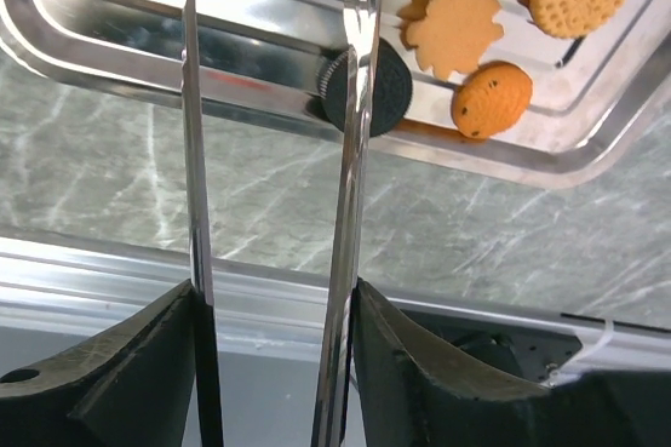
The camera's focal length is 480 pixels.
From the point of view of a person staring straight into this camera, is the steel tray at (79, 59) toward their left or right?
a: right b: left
a
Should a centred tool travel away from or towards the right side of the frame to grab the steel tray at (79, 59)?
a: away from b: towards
a
